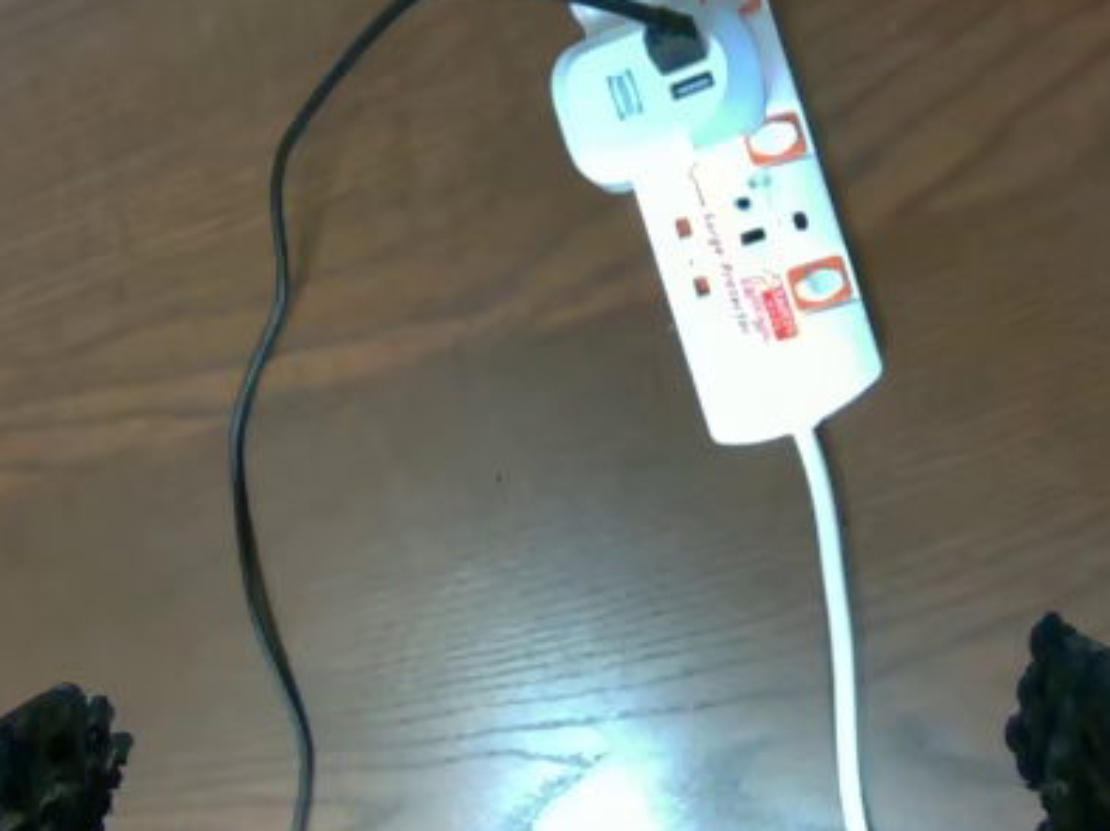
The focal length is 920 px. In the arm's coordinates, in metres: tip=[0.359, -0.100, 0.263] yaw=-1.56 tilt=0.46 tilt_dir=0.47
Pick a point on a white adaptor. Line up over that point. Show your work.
White adaptor: at (683, 125)
Spot straight below the gripper: (681, 477)
Gap right in the picture ≈ 0.003 m
Gap up in the picture ≈ 0.121 m
Picture right, in the arm's axes = (cos(yaw), sin(yaw)) = (cos(-1.56), sin(-1.56)) = (0.011, -1.000)
Picture up, in the arm's axes = (-sin(yaw), cos(yaw)) = (1.000, 0.011)
Move = gap right · picture right + gap up · picture up = 0.003 · (0.011, -1.000) + 0.121 · (1.000, 0.011) = (0.121, -0.002) m
Goal = tip + move = (0.359, -0.100) + (0.121, -0.002) = (0.480, -0.102) m
Length of the move = √(0.121² + (-0.002)²) = 0.121 m
Lined up to begin with (within 0.02 m)? 0.121 ≥ 0.02, so no
